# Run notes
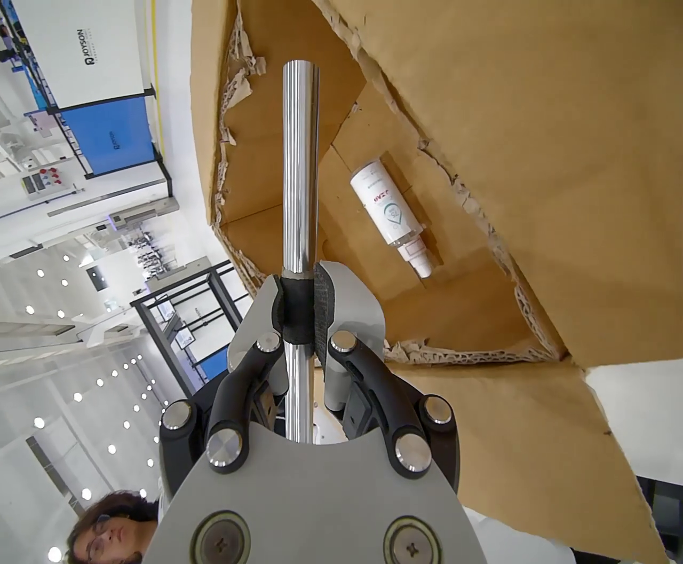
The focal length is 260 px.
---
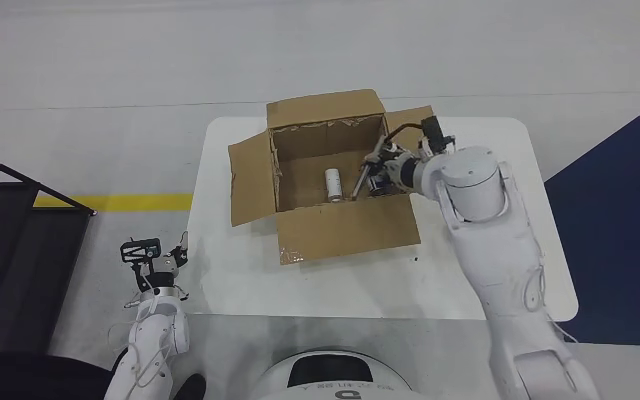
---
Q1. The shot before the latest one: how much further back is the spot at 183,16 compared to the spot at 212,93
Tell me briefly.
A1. The spot at 183,16 is 1.51 meters farther back.

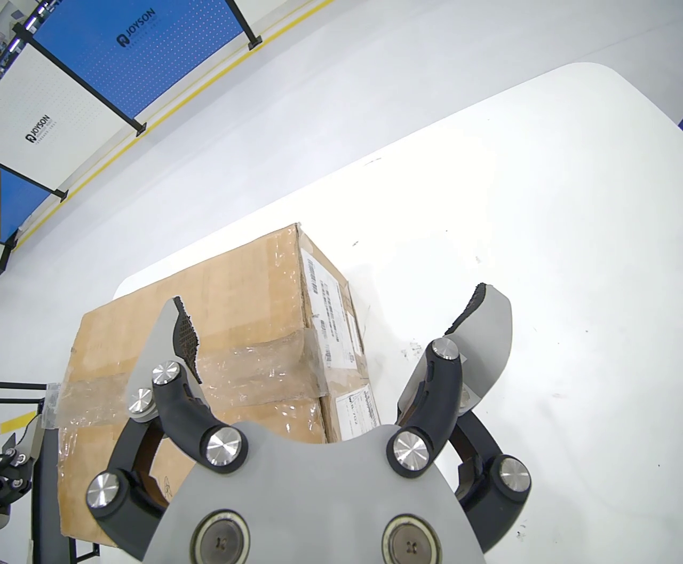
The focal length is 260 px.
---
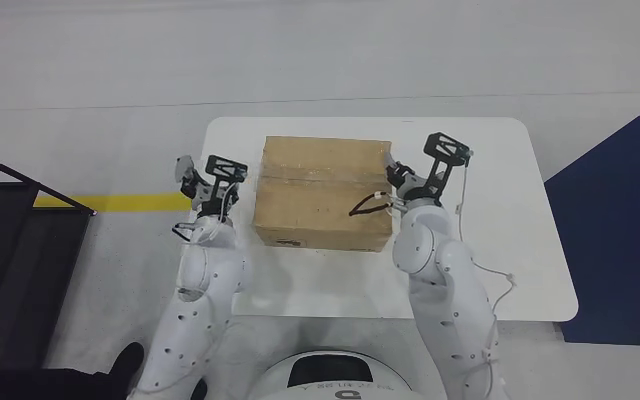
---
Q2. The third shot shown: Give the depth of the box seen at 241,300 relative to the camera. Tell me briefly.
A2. 0.22 meters from the camera.

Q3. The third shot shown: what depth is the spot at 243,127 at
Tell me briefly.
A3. 1.78 meters, roughly.

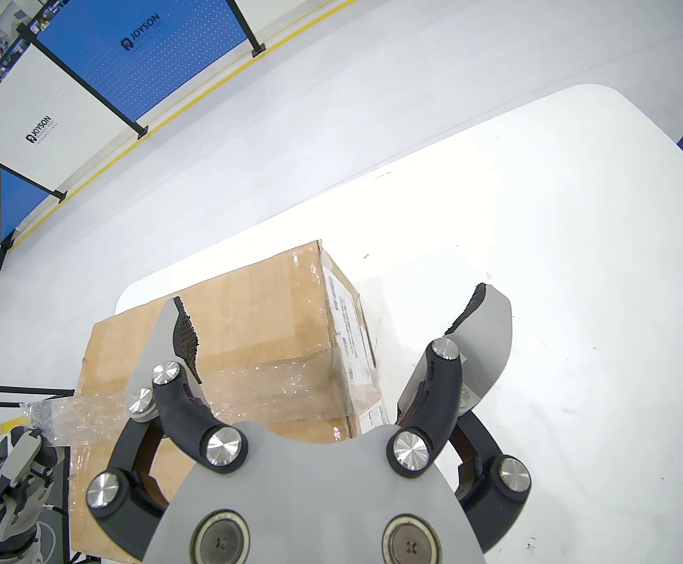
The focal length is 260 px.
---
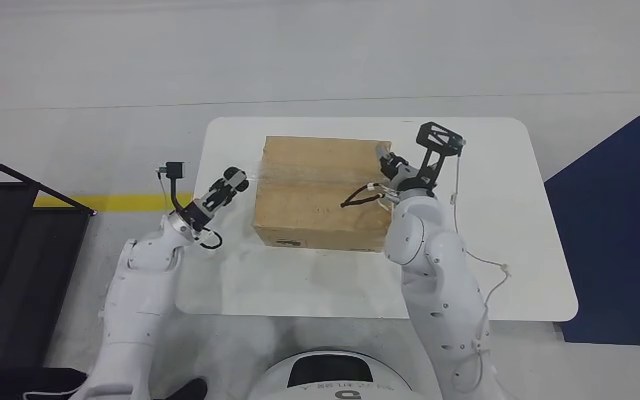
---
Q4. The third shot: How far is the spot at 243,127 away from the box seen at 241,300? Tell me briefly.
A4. Just about 1.94 meters.

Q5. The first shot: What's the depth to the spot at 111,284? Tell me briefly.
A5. Roughly 4.91 meters.

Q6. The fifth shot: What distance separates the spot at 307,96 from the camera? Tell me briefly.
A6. Close to 1.69 meters.

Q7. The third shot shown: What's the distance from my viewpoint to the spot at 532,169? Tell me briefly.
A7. 0.31 meters or so.

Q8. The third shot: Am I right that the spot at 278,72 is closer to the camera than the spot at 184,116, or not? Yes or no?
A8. yes

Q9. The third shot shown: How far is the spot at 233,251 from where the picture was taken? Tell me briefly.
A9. Estimated at 0.25 meters.

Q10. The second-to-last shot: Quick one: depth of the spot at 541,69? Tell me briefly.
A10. Around 1.10 meters.

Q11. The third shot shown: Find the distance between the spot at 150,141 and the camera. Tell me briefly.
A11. About 2.32 meters from the camera.

